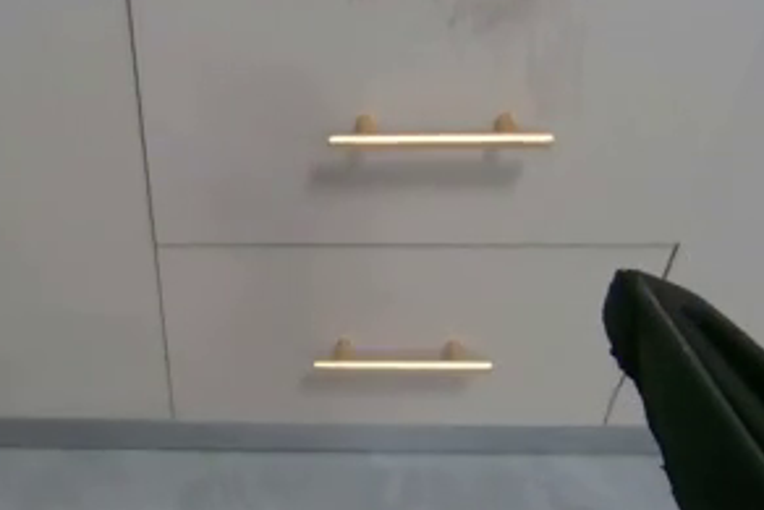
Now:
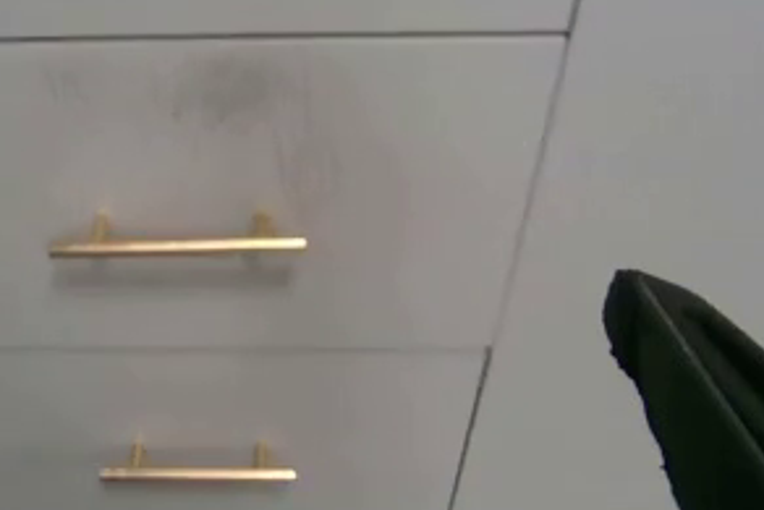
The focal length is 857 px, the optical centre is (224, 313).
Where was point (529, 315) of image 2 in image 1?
[713, 220]
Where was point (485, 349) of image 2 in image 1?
[674, 245]
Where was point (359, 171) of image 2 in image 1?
[596, 78]
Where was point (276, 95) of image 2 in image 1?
[541, 5]
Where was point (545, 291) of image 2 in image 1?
[731, 198]
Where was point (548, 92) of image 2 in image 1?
out of view
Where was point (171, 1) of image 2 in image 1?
out of view
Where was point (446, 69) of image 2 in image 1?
out of view
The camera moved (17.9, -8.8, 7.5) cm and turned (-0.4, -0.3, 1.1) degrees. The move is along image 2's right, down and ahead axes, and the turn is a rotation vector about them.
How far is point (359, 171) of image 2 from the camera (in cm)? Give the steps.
In image 1: (596, 78)
Lens distortion: small
With the camera's turn undone = (596, 78) rotated by (0.4, 0.3, -1.1) degrees = (597, 64)
Shift in x = 597 - 359 = 238 px
Pixels from centre = 597 - 224 = 373 px
Depth = (focal length * move right - pixels from centre * move ahead) / shift = (857 * 17.9 - 373 * 7.5) / 238 = (15340.3 - 2797.5) / 238 = 12542.8 / 238 = 52.7 cm
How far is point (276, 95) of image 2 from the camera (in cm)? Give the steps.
In image 1: (541, 5)
Lens distortion: small
With the camera's turn undone = (541, 5) rotated by (0.4, 0.3, -1.1) degrees = (541, -8)
Shift in x = 541 - 276 = 265 px
Pixels from centre = 541 - 224 = 317 px
Depth = (focal length * move right - pixels from centre * move ahead) / shift = (857 * 17.9 - 317 * 7.5) / 265 = (15340.3 - 2377.5) / 265 = 12962.8 / 265 = 48.9 cm
